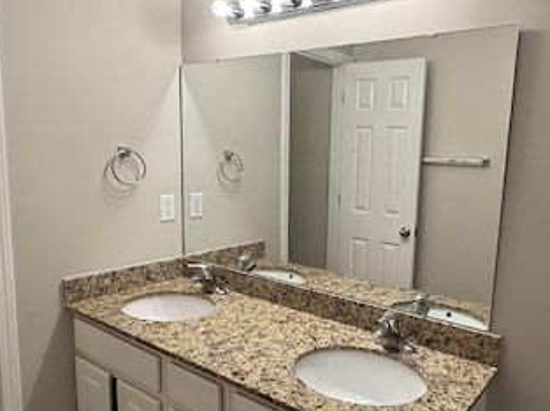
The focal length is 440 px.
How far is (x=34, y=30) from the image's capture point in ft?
5.65

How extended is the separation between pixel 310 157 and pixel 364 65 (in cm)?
40

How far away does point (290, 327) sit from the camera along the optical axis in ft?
5.10

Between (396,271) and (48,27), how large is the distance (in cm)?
152

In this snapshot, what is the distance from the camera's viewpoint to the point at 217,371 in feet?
4.08

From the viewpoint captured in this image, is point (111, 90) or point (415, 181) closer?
point (415, 181)

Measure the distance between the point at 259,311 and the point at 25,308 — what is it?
85cm

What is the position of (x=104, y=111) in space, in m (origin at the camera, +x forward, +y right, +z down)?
(1.91, -0.65, -0.37)

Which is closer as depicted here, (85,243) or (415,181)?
(415,181)

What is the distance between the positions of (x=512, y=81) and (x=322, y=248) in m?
0.89

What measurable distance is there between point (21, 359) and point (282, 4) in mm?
1647

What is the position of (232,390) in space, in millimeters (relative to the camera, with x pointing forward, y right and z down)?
(1254, -106, 530)

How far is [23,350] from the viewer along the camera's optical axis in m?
1.80

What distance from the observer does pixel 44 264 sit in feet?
5.94

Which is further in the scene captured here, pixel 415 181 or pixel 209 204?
pixel 209 204

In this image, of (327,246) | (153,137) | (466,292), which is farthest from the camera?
(153,137)

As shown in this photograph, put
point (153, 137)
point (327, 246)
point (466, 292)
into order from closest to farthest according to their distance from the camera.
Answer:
point (466, 292)
point (327, 246)
point (153, 137)

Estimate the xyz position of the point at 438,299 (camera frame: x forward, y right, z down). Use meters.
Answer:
(1.36, 0.55, 0.31)

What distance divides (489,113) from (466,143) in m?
0.11

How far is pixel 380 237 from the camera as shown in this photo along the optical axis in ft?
4.95

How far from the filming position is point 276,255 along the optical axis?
1.86 meters

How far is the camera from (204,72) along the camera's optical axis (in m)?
2.05

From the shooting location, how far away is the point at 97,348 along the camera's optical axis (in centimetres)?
176
